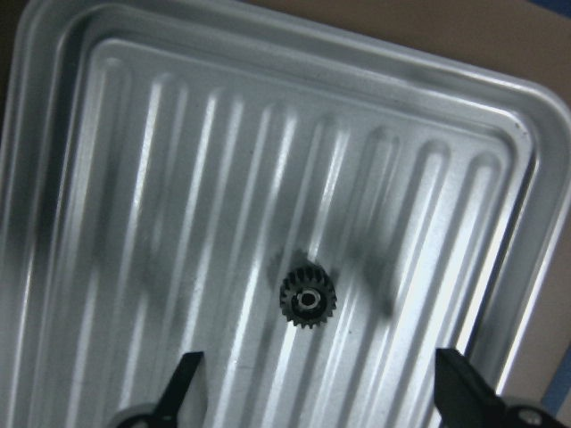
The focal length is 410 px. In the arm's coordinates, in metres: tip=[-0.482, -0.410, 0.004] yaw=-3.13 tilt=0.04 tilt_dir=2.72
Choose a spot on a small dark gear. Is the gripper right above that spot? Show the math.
Small dark gear: pixel (308, 300)
Where the gripper would land: (315, 351)
Error right in the image ≈ -0.003 m
Error up in the image ≈ 0.025 m
Image right, in the arm's axes = (cos(yaw), sin(yaw)) = (cos(-3.13), sin(-3.13)) = (-1.000, -0.012)
Image up, in the arm's axes = (-sin(yaw), cos(yaw)) = (0.012, -1.000)
Move = error right × image right + error up × image up = -0.003 × (-1.000, -0.012) + 0.025 × (0.012, -1.000) = (0.003, -0.025) m
New position = tip + move = (-0.482, -0.410) + (0.003, -0.025) = (-0.479, -0.435) m
Distance to move = √(0.003² + (-0.025)²) = 0.025 m
Lined up (within 0.02 m)? 0.025 ≥ 0.02, so no
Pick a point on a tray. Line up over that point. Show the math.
Tray: pixel (135, 134)
Where the gripper would land: (315, 351)
Error right in the image ≈ -0.065 m
Error up in the image ≈ 0.089 m
Image right, in the arm's axes = (cos(yaw), sin(yaw)) = (cos(-3.13), sin(-3.13)) = (-1.000, -0.012)
Image up, in the arm's axes = (-sin(yaw), cos(yaw)) = (0.012, -1.000)
Move = error right × image right + error up × image up = -0.065 × (-1.000, -0.012) + 0.089 × (0.012, -1.000) = (0.066, -0.088) m
New position = tip + move = (-0.482, -0.410) + (0.066, -0.088) = (-0.416, -0.498) m
Distance to move = √(0.066² + (-0.088)²) = 0.110 m
Lined up to begin with (within 0.02 m)? 0.110 ≥ 0.02, so no
